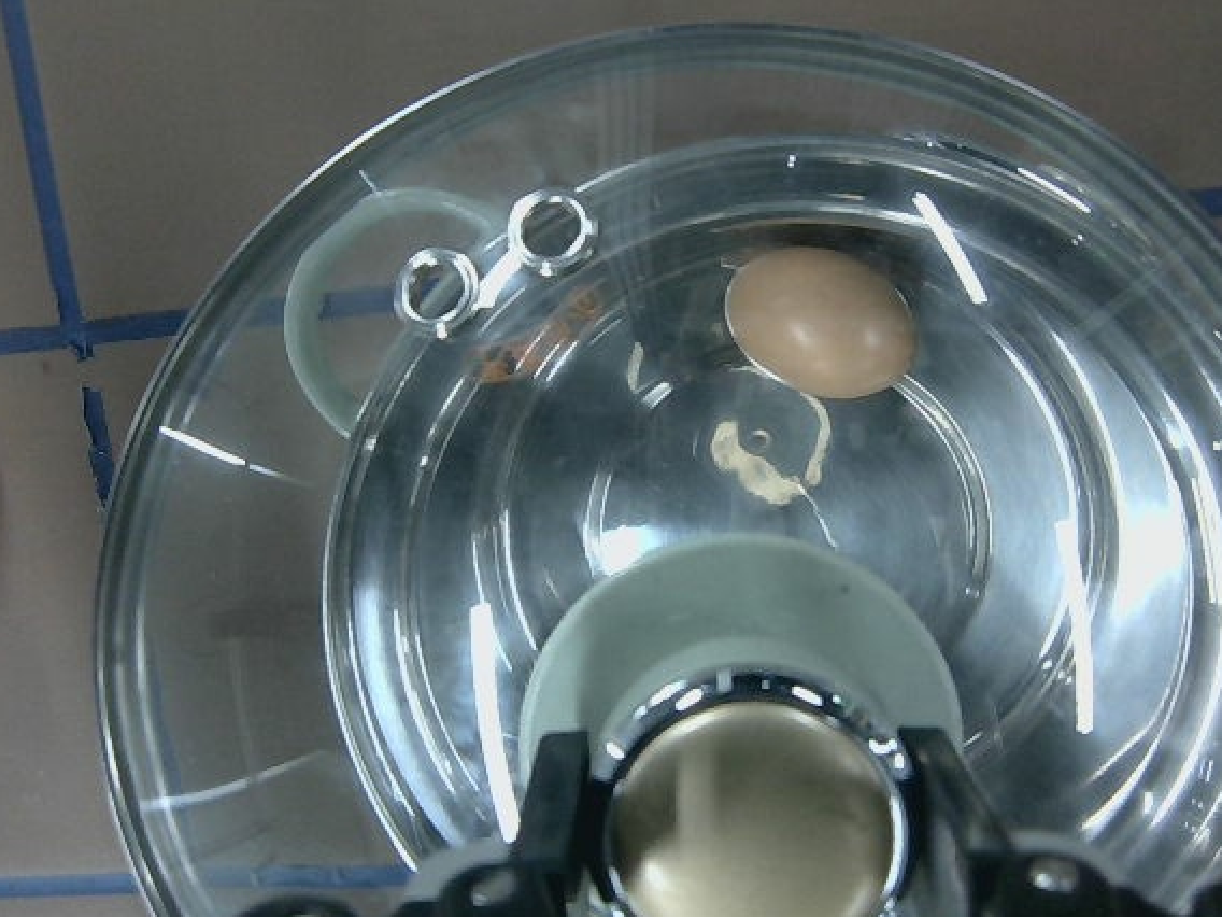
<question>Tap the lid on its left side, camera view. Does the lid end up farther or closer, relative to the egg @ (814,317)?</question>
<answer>closer</answer>
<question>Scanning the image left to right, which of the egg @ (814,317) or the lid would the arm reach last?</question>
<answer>the egg</answer>
